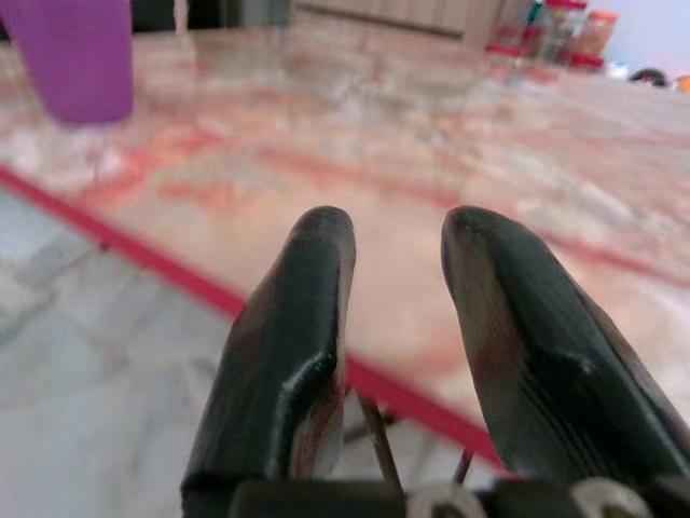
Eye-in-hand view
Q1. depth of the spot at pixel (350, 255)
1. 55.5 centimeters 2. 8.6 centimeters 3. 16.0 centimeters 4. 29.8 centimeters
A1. 2.

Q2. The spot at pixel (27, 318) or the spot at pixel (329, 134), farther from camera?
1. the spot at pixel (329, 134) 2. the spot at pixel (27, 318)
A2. 2.

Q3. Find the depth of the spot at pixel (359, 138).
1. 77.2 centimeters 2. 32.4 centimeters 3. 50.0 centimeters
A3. 2.

